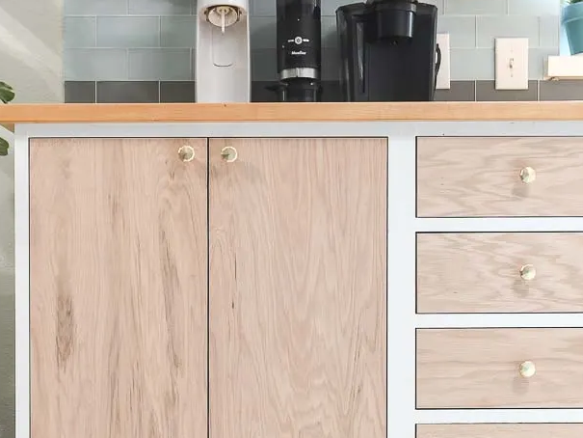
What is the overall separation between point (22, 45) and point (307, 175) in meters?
0.99

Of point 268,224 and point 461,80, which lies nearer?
point 268,224

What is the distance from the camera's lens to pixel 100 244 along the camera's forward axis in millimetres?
1750

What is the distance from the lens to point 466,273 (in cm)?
172

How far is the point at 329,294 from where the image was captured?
1735mm

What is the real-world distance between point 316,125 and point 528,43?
783 mm

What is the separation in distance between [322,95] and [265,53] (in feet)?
0.61

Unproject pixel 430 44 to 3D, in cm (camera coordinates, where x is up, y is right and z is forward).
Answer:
(40, 32, 201)

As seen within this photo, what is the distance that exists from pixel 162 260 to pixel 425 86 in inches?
28.3

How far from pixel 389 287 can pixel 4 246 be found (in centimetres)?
109

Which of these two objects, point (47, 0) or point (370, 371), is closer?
point (370, 371)

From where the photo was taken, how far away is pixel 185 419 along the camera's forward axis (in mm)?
1738

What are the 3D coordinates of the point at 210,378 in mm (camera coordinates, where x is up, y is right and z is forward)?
(-312, -157, 1736)

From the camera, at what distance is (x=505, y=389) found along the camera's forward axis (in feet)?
5.61

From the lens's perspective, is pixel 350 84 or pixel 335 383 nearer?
pixel 335 383

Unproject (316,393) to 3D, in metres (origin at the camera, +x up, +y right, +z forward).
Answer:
(-0.34, 0.05, 1.73)

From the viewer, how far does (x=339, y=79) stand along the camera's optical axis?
7.36 ft

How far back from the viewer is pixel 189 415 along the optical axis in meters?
1.74

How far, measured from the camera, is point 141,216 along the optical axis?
1.75m

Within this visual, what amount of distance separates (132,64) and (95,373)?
34.1 inches

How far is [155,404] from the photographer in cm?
174
